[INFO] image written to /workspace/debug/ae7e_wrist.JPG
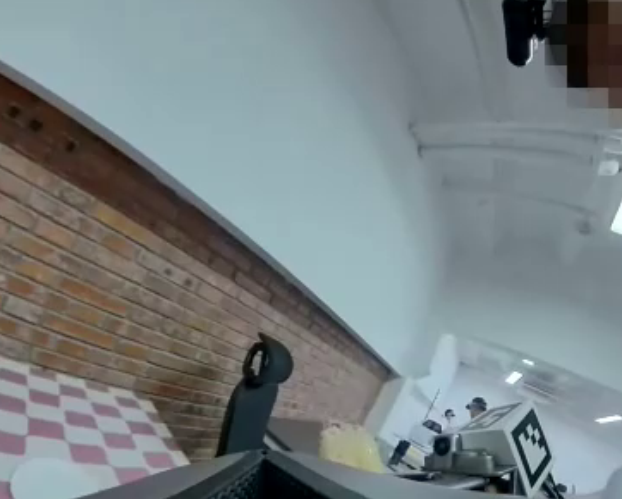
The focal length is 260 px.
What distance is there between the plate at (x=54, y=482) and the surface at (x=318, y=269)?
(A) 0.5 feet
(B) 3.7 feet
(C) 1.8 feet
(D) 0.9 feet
B
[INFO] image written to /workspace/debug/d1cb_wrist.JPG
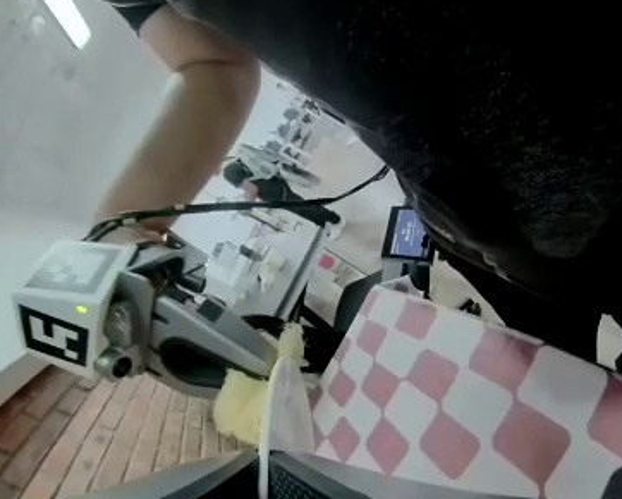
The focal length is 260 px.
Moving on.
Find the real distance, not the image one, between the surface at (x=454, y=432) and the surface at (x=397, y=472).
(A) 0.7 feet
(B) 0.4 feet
B
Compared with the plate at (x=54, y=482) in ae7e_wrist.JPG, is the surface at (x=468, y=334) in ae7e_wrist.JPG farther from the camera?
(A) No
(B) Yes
B
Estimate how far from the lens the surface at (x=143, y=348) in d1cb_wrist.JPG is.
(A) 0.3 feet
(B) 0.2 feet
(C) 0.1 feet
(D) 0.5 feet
D
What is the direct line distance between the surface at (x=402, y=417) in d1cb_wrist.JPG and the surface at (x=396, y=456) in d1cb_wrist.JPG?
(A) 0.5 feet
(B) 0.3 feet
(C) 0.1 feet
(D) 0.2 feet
D
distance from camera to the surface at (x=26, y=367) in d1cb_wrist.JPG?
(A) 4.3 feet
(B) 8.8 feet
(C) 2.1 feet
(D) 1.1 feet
D
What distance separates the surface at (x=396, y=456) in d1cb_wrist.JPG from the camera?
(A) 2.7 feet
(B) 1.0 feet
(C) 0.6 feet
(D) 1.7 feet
B
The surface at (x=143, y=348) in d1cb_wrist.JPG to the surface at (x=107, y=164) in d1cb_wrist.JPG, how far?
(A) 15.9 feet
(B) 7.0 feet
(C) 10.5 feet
C
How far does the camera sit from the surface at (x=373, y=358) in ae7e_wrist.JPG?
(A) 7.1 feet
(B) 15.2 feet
A
